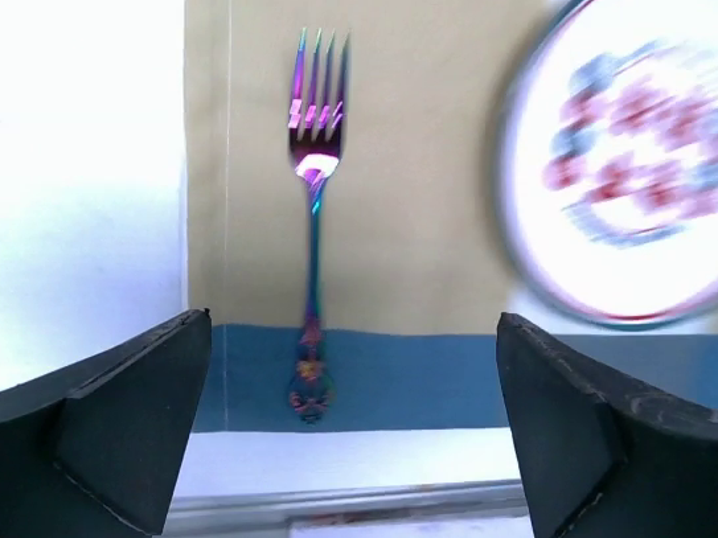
For this image, determine the depth of the spot at 230,82. [cm]
It's 23.5 cm away.
Which is more close to camera, the spot at 556,463 or the spot at 65,21?
The spot at 556,463 sits closer.
Could you estimate how far the spot at 357,132 is from the camera, in cm?
About 25.2 cm from the camera.
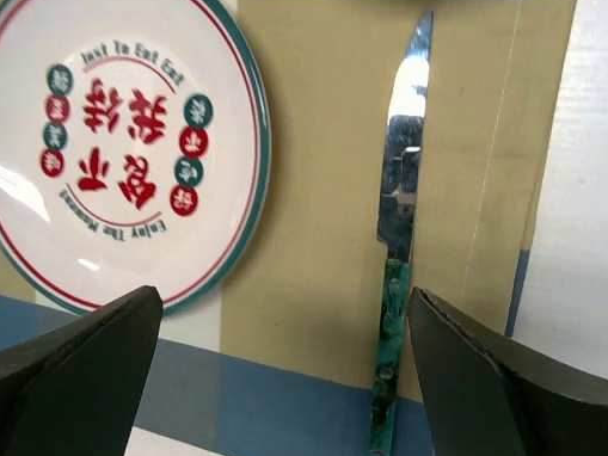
For this image, determine the depth of the spot at 35,41. [cm]
It's 27.5 cm away.
Which is more close to camera, the spot at 465,203 or the spot at 90,339?
The spot at 90,339 sits closer.
Could you estimate how far the spot at 26,234 is from the camera, in cm?
About 29.0 cm from the camera.
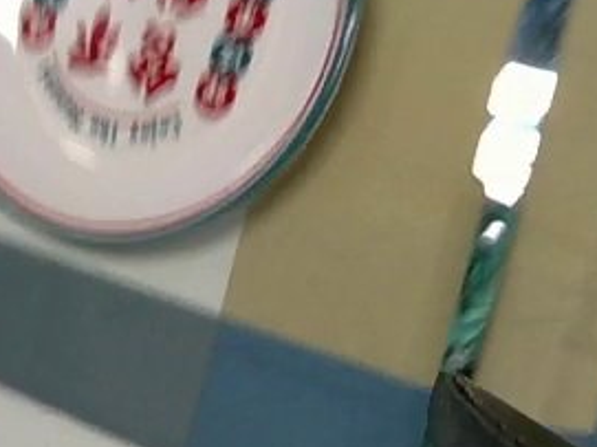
For this image, determine the depth of the spot at 465,137. [cm]
It's 32.5 cm away.
Which is more close to camera, the spot at 538,368 or the spot at 53,142?
The spot at 538,368 sits closer.
Could you estimate how far the spot at 595,172 is from the camera, in cm?
About 31.1 cm from the camera.
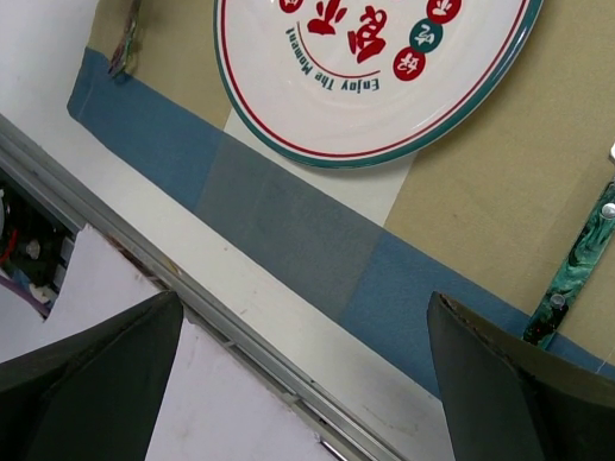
For this image, determine the depth of the spot at 261,347. [cm]
It's 31.9 cm away.
Which is more close to camera, the spot at 336,229 or the spot at 142,384?
The spot at 142,384 sits closer.
Could you estimate how far the spot at 154,33 is from the camera, in cm?
About 36.9 cm from the camera.
